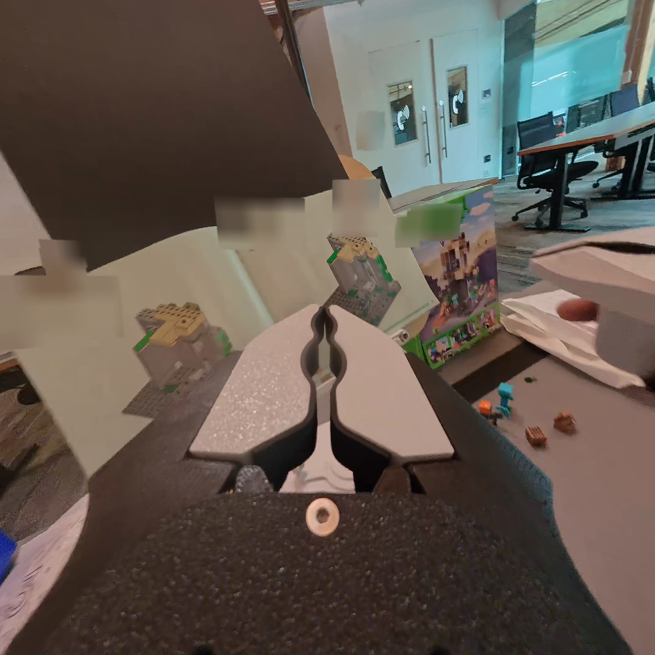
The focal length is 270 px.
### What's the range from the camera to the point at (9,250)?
Approximately 324 centimeters.

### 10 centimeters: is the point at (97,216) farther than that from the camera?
Yes.

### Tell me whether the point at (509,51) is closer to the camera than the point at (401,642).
No.

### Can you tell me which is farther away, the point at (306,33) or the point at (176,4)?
The point at (306,33).

